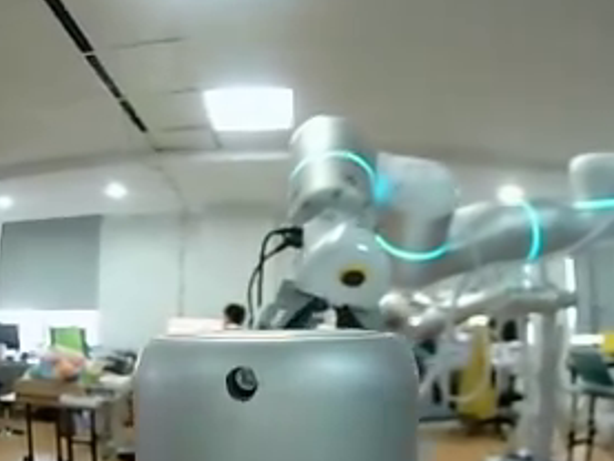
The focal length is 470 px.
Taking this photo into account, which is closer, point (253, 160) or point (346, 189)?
point (346, 189)

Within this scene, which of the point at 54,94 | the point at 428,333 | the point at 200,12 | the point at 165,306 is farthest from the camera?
the point at 165,306

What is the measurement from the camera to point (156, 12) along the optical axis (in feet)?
7.176

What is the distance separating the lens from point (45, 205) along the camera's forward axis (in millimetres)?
4590

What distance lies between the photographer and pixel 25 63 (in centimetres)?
237.5

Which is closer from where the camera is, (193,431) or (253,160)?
(193,431)

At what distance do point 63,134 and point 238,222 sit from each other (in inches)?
80.11

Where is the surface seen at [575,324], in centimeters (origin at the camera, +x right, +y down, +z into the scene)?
(268.3, 83.1, 407.2)

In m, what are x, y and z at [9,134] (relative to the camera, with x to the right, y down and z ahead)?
(-2.383, -0.890, 3.243)

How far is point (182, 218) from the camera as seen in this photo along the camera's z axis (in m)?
4.829

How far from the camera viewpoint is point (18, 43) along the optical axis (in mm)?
2172

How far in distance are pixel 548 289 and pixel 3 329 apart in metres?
5.061

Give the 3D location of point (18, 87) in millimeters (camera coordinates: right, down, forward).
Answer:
(-1876, -1039, 2616)

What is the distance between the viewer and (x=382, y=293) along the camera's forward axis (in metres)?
0.441

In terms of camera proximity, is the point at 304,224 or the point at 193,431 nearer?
the point at 193,431

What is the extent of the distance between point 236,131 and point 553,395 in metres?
2.976

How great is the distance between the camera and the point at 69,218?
15.684 feet

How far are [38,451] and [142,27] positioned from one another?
304.2cm

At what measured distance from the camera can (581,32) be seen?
2.208 m

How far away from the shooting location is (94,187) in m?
4.394

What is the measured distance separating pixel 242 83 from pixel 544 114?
2.251 meters

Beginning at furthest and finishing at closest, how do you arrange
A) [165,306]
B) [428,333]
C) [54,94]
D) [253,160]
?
[165,306] > [253,160] > [54,94] > [428,333]

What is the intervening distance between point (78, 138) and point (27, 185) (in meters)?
1.054
